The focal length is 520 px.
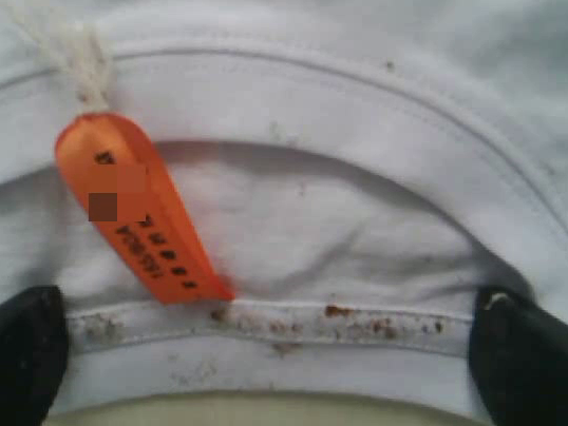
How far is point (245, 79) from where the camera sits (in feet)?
0.332

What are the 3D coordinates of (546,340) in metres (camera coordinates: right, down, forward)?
(0.046, 0.022, 0.095)

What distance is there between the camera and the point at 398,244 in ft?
0.379

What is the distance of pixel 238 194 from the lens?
110 millimetres

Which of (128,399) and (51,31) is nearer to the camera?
(51,31)

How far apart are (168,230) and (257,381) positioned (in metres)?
0.047

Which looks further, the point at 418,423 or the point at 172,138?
the point at 418,423

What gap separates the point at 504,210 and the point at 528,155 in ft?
0.041

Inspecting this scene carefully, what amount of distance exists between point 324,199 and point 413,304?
0.035 metres

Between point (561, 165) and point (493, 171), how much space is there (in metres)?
0.015

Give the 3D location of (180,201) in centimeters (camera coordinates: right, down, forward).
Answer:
(-2.1, -0.2, 10.5)

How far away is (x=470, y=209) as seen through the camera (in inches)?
4.48

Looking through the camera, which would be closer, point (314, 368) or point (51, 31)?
point (51, 31)

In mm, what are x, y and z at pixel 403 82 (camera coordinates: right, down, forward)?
(24, -26, 104)

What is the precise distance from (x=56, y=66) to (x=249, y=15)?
38 mm

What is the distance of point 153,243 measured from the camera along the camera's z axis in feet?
0.342

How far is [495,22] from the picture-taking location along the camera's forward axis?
0.337 feet

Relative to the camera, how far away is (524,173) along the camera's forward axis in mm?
113

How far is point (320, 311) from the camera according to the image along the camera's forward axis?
0.399ft

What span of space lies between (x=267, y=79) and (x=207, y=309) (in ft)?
0.178

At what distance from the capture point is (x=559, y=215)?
0.116 metres
